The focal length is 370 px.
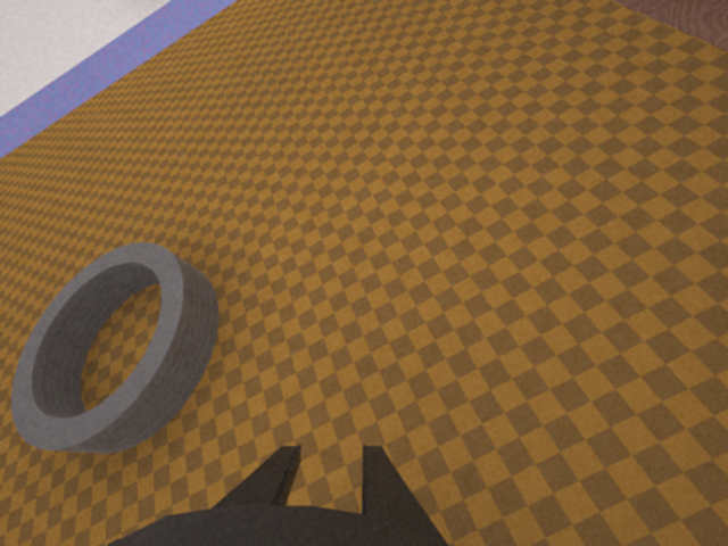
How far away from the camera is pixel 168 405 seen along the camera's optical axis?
0.161 m

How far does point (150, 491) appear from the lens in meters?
0.153

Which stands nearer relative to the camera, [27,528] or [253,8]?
[27,528]

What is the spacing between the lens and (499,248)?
14.9 cm

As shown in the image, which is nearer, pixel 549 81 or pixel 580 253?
pixel 580 253

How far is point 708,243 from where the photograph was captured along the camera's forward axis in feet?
0.406

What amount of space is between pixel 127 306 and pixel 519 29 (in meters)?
0.270

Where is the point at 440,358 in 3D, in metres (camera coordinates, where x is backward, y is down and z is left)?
(-0.137, 0.032, -0.028)

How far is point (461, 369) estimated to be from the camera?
0.133 meters

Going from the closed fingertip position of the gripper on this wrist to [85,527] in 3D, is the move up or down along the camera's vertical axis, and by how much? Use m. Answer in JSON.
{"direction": "down", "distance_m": 0.053}

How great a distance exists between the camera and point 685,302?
0.388ft

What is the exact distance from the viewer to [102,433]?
148 mm

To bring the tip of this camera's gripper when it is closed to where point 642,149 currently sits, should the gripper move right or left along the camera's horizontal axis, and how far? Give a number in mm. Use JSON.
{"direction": "right", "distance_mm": 120}

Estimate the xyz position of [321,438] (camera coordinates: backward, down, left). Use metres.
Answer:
(-0.139, 0.062, 0.016)

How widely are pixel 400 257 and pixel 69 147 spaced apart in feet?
1.195

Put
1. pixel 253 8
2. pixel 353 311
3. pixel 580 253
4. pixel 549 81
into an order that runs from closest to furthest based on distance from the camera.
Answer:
1. pixel 580 253
2. pixel 353 311
3. pixel 549 81
4. pixel 253 8

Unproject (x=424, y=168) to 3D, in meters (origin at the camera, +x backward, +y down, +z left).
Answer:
(-0.182, -0.051, -0.030)

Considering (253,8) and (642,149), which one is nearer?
(642,149)

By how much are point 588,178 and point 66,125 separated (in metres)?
0.468

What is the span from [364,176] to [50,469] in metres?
0.209

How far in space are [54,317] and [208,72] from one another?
9.26 inches

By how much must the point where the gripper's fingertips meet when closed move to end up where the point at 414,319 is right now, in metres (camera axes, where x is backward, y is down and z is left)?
(-0.036, -0.036, -0.030)

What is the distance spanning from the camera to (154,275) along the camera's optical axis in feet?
0.668

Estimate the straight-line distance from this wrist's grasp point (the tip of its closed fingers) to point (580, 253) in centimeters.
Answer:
11.2

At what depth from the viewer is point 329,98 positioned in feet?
0.783

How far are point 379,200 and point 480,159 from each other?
5.1 cm

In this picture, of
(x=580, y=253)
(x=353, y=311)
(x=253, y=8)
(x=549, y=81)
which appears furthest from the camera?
(x=253, y=8)
